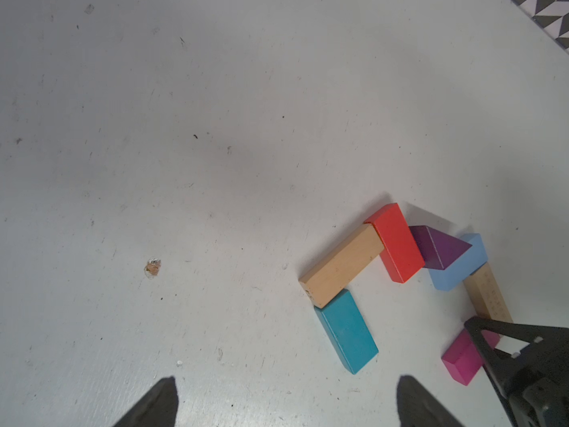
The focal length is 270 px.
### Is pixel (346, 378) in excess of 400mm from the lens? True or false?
false

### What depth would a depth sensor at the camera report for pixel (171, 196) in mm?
188

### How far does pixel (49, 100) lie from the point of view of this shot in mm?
164

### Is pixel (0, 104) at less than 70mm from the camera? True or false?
false

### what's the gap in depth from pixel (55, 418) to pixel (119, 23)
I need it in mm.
28

